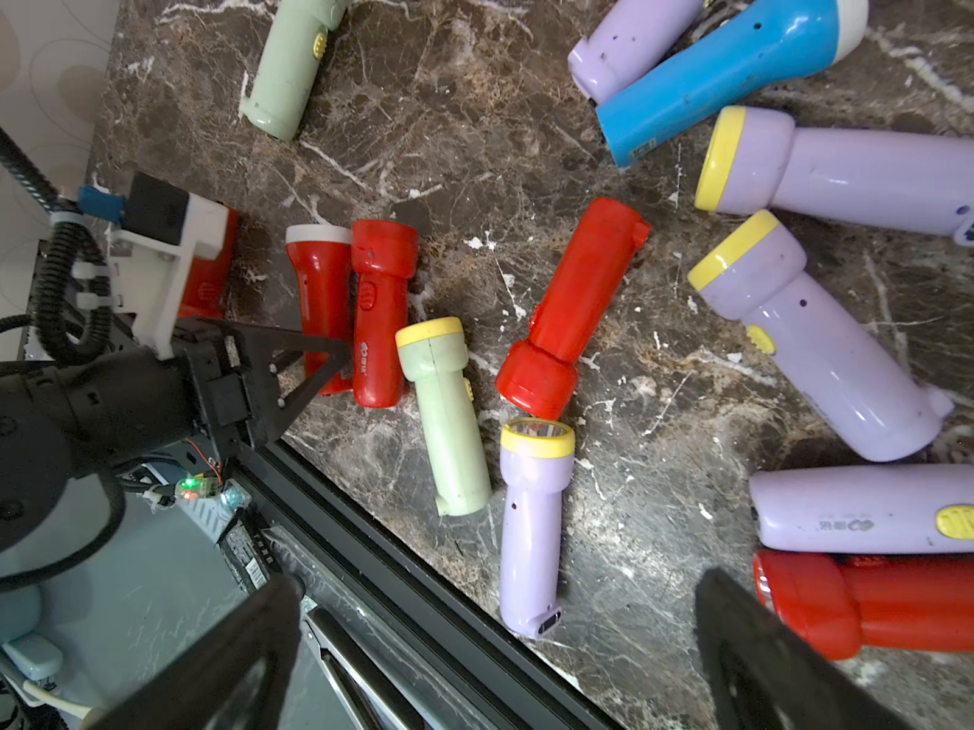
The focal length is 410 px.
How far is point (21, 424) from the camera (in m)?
0.143
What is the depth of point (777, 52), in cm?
18.9
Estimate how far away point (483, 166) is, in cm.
28.5
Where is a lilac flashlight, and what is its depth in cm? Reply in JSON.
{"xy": [529, 524], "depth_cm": 24.2}
